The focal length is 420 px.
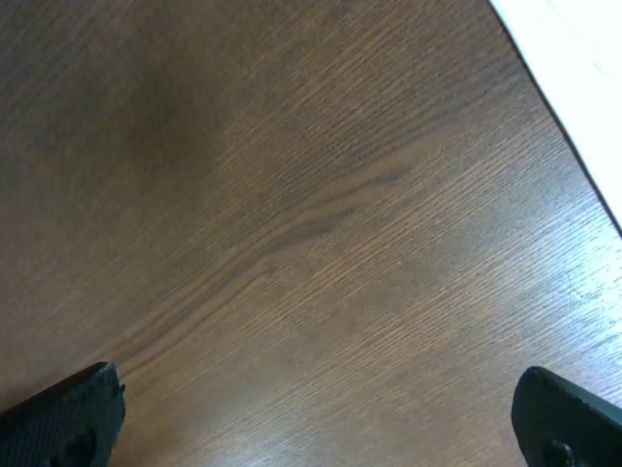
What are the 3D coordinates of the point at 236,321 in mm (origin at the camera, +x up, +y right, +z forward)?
(-57, -49, 276)

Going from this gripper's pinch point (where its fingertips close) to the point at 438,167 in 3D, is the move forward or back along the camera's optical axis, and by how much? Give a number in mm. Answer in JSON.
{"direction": "forward", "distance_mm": 140}

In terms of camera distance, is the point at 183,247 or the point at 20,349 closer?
the point at 183,247

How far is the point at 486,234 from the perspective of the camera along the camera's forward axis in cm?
23.9

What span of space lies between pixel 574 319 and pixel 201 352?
234mm

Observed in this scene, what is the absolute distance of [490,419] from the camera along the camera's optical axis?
0.266 meters

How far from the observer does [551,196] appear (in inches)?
9.03

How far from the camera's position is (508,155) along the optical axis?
0.747ft

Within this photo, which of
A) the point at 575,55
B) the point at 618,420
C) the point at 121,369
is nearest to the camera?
the point at 618,420

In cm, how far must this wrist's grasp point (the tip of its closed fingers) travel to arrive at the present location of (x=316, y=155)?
16.9

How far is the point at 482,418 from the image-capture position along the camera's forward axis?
26.6 centimetres

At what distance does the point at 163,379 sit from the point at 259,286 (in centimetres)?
10.2

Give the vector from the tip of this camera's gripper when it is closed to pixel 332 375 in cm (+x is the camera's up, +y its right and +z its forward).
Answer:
(-5.8, 1.3, 18.0)

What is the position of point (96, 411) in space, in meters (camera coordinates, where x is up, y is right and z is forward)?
(-0.036, -0.043, 0.085)

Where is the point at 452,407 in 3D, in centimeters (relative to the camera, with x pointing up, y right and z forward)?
(-11.2, 9.1, 26.7)

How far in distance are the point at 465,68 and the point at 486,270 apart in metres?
0.114

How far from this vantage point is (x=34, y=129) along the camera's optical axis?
0.266 m

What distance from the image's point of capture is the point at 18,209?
28.1 centimetres

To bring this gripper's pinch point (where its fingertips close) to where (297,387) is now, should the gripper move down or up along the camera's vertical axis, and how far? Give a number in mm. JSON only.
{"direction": "down", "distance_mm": 68}

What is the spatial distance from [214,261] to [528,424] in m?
0.211

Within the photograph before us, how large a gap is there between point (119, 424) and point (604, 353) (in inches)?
10.47

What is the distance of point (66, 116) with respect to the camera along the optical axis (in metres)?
0.261

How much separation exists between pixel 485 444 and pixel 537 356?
70 millimetres

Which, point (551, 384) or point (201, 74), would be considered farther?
point (201, 74)

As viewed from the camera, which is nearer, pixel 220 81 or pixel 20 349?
pixel 220 81

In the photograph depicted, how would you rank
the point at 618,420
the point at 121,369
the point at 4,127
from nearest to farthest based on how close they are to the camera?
the point at 618,420, the point at 4,127, the point at 121,369

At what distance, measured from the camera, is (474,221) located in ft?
0.783
